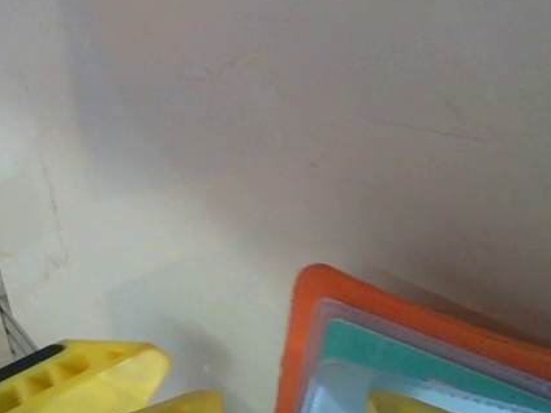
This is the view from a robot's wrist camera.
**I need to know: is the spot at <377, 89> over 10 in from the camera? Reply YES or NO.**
NO

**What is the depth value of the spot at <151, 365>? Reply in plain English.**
Somewhere near 7.4 in.

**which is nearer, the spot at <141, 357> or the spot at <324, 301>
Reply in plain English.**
The spot at <324, 301> is nearer.

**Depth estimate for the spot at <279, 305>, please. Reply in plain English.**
That's 7.0 in.

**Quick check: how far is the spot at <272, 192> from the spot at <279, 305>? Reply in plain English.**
Approximately 1.6 in.

